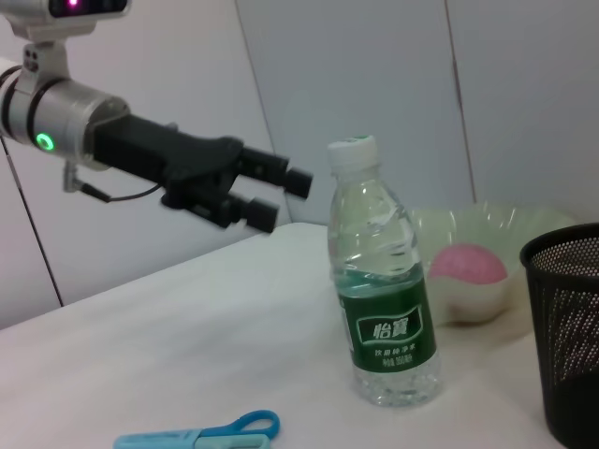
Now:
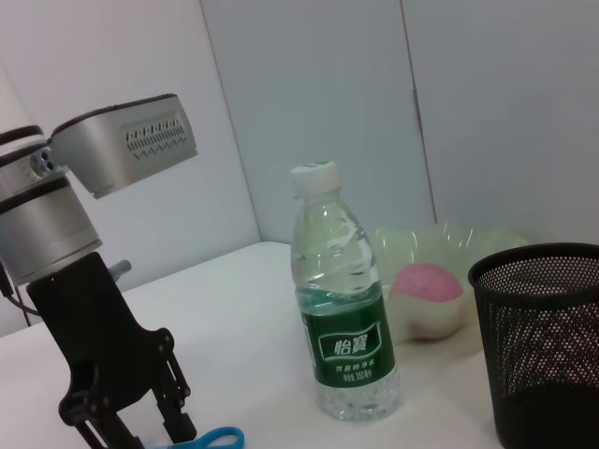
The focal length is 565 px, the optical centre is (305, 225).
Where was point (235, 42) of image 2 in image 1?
[266, 19]
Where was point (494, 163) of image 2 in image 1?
[539, 139]
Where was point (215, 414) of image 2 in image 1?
[250, 397]
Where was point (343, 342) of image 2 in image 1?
[383, 326]
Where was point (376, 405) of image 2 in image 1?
[416, 391]
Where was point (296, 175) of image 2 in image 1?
[333, 151]
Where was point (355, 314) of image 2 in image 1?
[395, 297]
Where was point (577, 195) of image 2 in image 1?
out of view
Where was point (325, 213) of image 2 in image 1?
[364, 191]
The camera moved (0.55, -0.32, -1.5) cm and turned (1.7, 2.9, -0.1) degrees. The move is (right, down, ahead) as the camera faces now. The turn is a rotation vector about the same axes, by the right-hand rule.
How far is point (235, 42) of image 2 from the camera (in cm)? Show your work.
In image 1: (266, 19)
Lens distortion: small
With the camera's turn undone = (266, 19) rotated by (-1.7, -2.9, 0.1) degrees = (238, 37)
Shift in y = 37 − 42 = -5 px, too small to triangulate
Estimated depth ≈ 85.0 cm
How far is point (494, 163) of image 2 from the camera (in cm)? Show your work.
In image 1: (539, 139)
Lens distortion: small
With the camera's turn undone = (539, 139) rotated by (-1.7, -2.9, 0.1) degrees = (505, 158)
Shift in x = 505 − 494 = 11 px
Pixels from centre = 505 − 305 = 200 px
Depth = (focal length × move right − pixels from centre × move ahead) ÷ shift = (565 × 0.55 − 200 × (-1.5)) ÷ 11 = (310.75 − (-300)) ÷ 11 = 610.75 ÷ 11 = 55.5 cm
